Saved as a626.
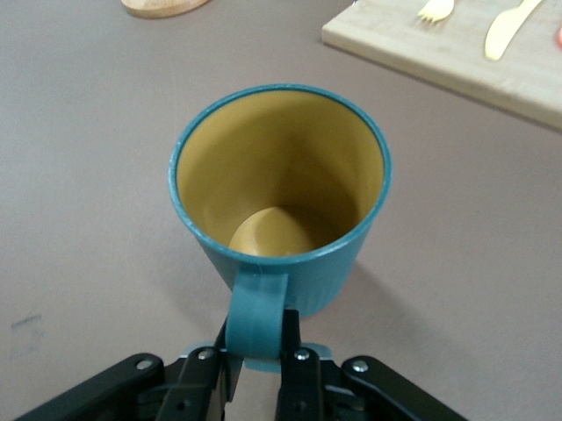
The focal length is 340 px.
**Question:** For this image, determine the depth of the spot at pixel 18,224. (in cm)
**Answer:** It's roughly 27.6cm from the lens.

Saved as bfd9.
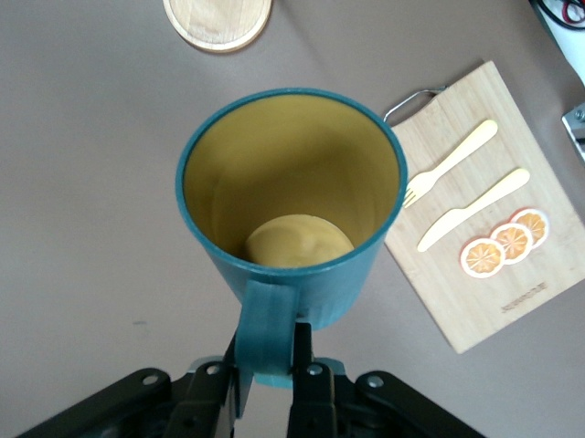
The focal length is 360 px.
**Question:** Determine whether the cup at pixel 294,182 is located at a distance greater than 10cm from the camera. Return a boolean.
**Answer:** true

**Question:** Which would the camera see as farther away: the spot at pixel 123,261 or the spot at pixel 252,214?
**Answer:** I'd go with the spot at pixel 123,261.

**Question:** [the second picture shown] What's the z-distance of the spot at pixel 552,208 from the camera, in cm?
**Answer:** Estimated at 48.5cm.

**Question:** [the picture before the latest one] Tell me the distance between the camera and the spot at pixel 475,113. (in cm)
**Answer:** It's 28.3cm away.

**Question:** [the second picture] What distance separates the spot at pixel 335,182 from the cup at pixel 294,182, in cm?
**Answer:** I get 2.3cm.

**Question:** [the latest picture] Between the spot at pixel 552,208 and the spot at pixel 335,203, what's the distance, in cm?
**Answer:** ~44.3cm

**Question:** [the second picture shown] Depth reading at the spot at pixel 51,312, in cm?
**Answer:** 51.1cm from the camera.

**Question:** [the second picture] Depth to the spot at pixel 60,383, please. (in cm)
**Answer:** Roughly 52.7cm.

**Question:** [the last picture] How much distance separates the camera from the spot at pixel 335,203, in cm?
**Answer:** Estimated at 19.3cm.

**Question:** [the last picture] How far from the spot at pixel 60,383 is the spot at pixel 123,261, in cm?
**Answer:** Roughly 21.5cm in a straight line.

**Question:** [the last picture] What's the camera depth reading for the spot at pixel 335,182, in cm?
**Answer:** Close to 17.6cm.

